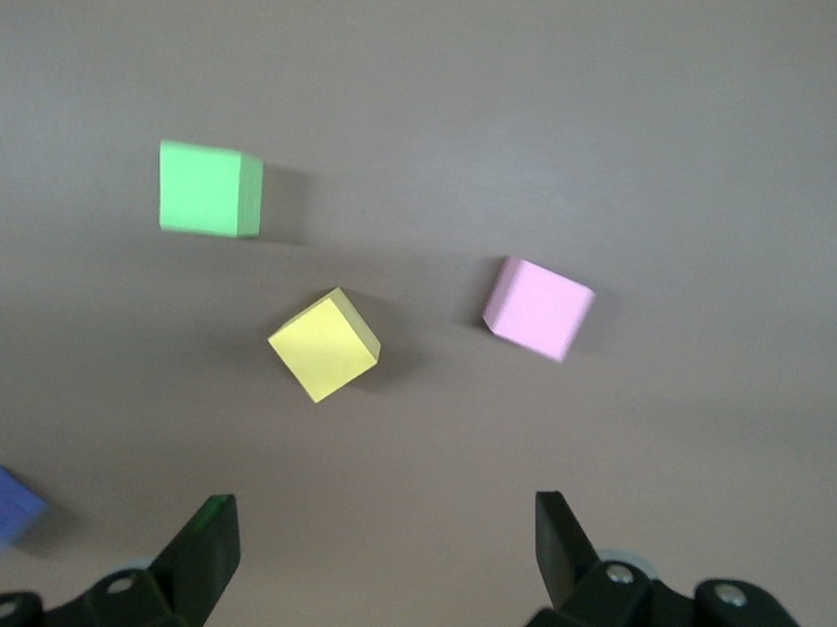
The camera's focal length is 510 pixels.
Tell me the horizontal and vertical moves to align the end effector with the yellow block near (327, 345). (Unit: centimeters) 6.0 left / 1.0 up
Determine the axial distance between the fingertips and the yellow block near (327, 345). (Unit: centimeters) Number only. 23.3
Is the green block near (211, 186) found on the right side of the jaws from the camera's view? (yes/no) no
Along the line the hand is pointing, how far ahead of the fingertips does the green block near (211, 186) lie? (Unit: centimeters) Number only. 22.3
Looking at the wrist camera feed, what's the up/down separation between the green block near (211, 186) and the gripper's pointing line? (Unit: centimeters) 13.0 up
